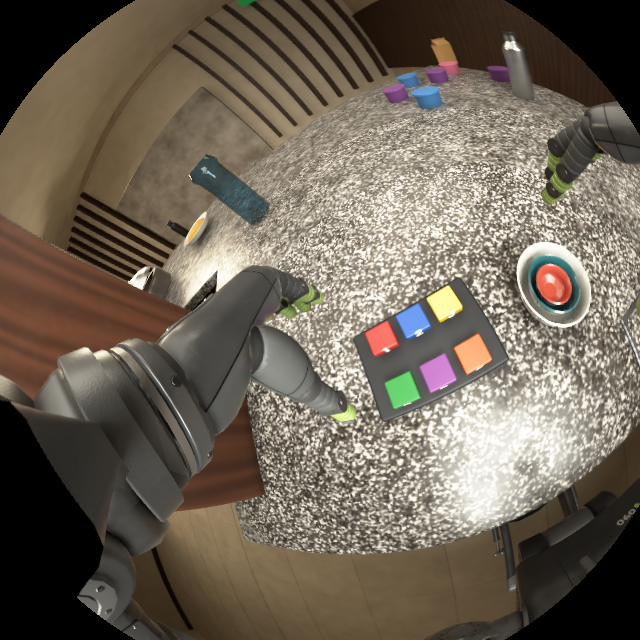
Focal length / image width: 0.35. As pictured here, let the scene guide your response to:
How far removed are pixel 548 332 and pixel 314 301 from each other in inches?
13.82

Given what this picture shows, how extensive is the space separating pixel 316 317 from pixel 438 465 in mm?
363

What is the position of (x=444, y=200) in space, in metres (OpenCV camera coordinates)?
(0.269, -0.258, 0.381)

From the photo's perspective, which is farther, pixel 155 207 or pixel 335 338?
pixel 155 207

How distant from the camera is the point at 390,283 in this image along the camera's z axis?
0.398m

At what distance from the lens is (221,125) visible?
7.275 feet

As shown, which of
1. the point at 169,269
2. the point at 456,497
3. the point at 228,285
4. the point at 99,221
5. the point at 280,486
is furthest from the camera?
the point at 99,221

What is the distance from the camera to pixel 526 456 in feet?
0.565

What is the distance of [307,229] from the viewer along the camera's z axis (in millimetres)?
600

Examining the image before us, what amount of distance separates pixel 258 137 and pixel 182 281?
2966 millimetres

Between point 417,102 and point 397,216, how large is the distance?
674mm

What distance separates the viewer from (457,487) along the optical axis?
21.5 cm

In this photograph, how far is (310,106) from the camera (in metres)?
2.401

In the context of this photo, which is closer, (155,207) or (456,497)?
(456,497)

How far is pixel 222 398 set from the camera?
0.070 m

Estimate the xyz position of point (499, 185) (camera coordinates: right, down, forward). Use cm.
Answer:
(39.0, -29.2, 30.8)

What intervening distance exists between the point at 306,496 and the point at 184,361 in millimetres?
425

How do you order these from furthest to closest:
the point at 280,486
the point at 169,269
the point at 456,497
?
the point at 169,269
the point at 280,486
the point at 456,497

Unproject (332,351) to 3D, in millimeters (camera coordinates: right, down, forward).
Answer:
(24, 60, 421)

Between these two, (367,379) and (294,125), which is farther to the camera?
(294,125)

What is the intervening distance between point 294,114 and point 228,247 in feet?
11.068

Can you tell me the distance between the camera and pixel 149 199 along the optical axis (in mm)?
2730

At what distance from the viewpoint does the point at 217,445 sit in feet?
1.217
